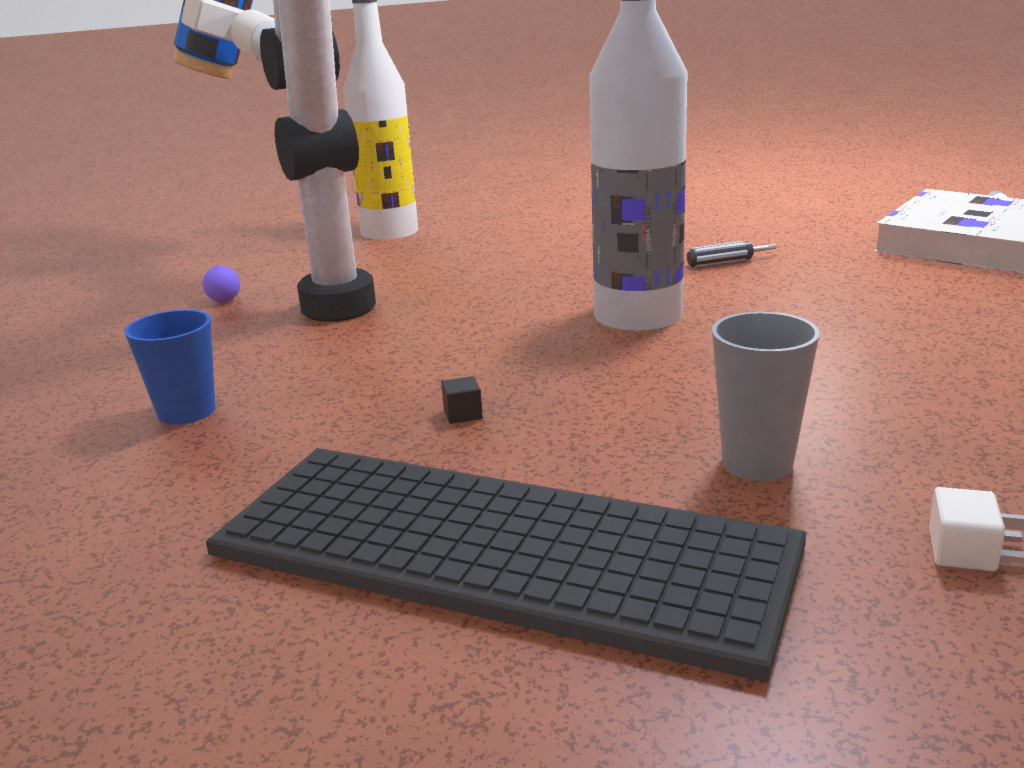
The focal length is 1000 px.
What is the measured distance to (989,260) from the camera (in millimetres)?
1061

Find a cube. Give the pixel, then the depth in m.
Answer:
(462, 399), 0.794 m

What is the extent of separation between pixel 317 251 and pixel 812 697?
2.230 feet

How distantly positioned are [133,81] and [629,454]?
2615mm

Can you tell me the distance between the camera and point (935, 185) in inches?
54.26

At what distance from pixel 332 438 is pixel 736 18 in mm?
3239

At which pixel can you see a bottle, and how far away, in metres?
[379,133], 1.228 metres

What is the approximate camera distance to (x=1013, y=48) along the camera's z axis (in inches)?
99.50

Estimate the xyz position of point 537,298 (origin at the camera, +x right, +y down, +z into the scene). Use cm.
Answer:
(2.7, -9.1, 105.5)

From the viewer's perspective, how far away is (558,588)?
0.573m

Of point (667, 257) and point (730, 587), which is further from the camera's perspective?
point (667, 257)

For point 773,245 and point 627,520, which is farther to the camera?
point 773,245

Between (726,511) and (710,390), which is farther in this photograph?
(710,390)

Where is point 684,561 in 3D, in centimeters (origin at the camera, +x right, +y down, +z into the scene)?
(10.2, 10.5, 58.6)

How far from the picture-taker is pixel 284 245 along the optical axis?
1285mm

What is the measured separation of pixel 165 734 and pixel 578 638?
221 millimetres

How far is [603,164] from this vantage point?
90.8 centimetres

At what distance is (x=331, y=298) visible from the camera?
1010mm

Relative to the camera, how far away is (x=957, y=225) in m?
1.094
